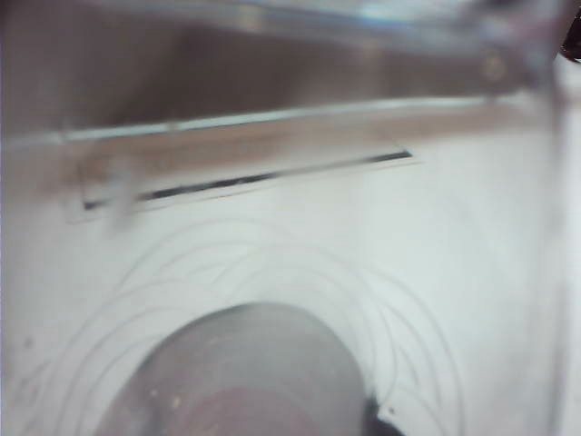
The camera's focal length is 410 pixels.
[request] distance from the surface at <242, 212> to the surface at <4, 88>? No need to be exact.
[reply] Approximately 0.26 meters.
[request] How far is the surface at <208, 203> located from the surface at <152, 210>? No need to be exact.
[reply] Estimated: 0.05 meters.
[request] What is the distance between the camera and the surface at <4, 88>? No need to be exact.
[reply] Roughly 0.39 meters from the viewpoint.
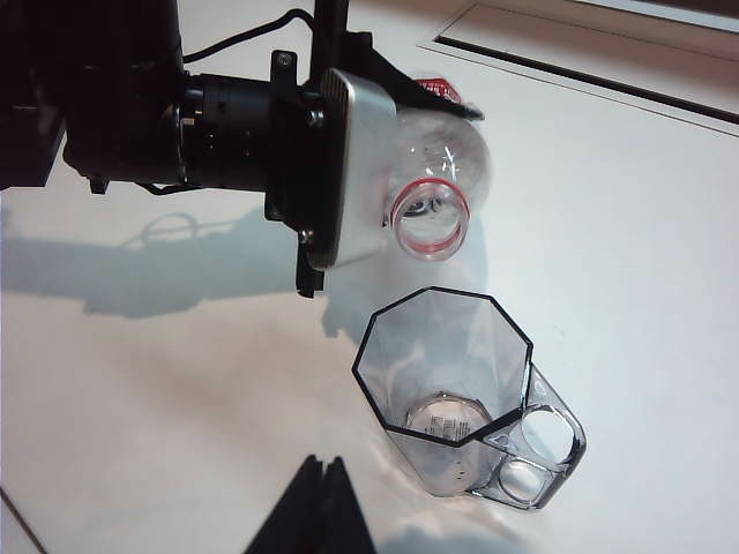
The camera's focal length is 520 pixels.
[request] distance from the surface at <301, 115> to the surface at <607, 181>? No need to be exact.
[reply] Approximately 0.31 meters.
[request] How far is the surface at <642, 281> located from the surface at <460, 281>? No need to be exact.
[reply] Estimated: 0.12 meters.
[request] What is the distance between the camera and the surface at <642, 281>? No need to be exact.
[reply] Roughly 0.36 meters from the viewpoint.
